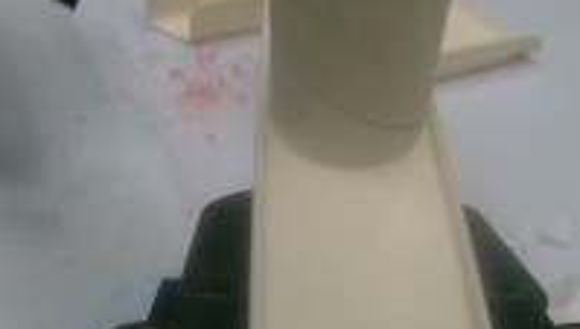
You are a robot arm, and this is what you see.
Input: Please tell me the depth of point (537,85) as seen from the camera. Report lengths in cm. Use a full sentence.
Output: The depth of point (537,85) is 33.5 centimeters.
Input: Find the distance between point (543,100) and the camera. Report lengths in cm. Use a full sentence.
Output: From where the picture was taken, point (543,100) is about 32.6 centimeters away.
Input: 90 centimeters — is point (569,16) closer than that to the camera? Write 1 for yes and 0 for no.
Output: 1
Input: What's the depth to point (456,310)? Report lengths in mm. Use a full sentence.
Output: Point (456,310) appears at a camera distance of 78 millimeters.
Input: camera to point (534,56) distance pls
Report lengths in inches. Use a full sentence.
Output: The camera is separated from point (534,56) by 14.0 inches.
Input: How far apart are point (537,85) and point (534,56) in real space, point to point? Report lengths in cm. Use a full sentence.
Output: The segment joining point (537,85) and point (534,56) has a length of 2.8 centimeters.
